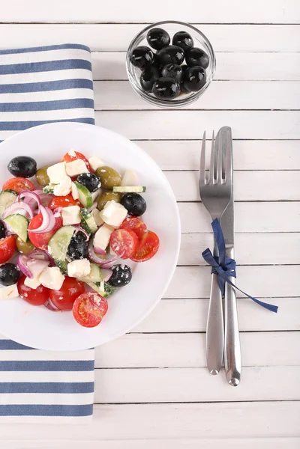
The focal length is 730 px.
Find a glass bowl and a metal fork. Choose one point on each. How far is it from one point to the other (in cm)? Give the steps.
Glass bowl: pixel (171, 31), depth ~ 64.5 cm
Metal fork: pixel (217, 209), depth ~ 63.4 cm
Offset across the image ~ 16.3 cm
Depth offset = 64.5 - 63.4 = 1.1 cm
Distance = sqrt(offset across the image**2 + depth offset**2) = sqrt(16.3**2 + 1.1**2) = 16.3 cm
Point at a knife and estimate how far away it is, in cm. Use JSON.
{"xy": [230, 292], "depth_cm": 62.6}
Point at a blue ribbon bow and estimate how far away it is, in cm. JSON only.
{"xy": [226, 266], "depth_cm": 62.4}
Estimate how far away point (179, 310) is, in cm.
63.9
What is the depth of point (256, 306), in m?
0.642
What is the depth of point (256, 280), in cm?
64.6
